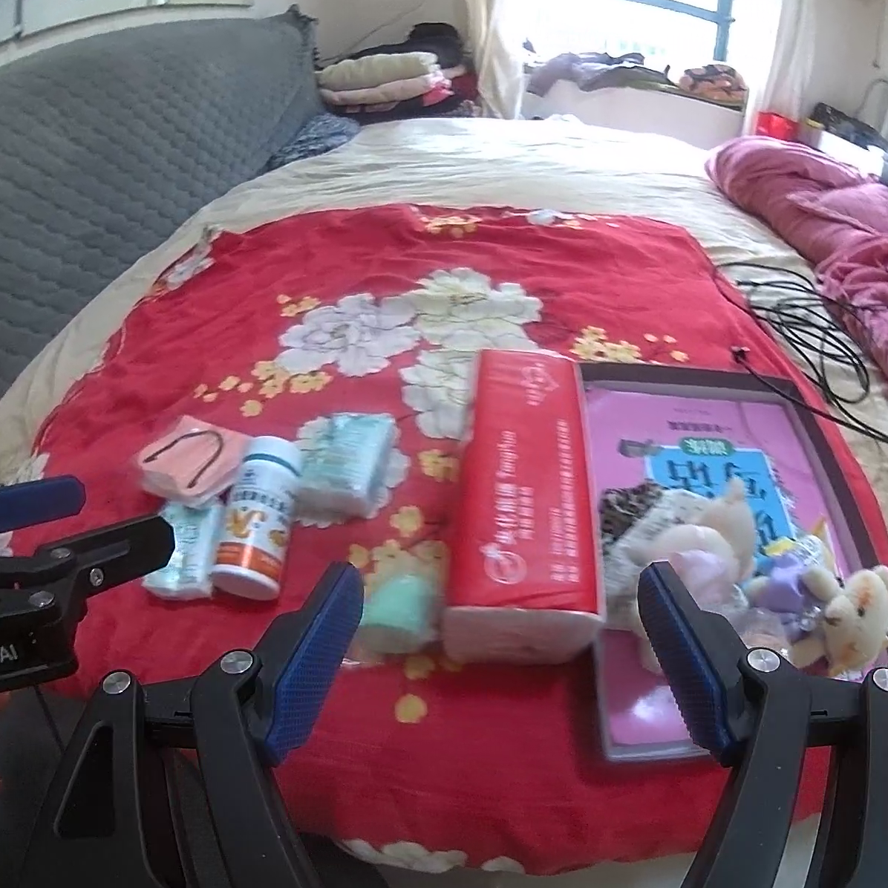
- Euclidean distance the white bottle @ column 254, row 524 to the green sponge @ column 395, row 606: 10.8 centimetres
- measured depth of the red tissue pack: 22.4 centimetres
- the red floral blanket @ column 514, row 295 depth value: 51.0 centimetres
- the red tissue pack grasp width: 7.1 centimetres
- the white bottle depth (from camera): 25.6 centimetres
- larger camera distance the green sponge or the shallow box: The shallow box
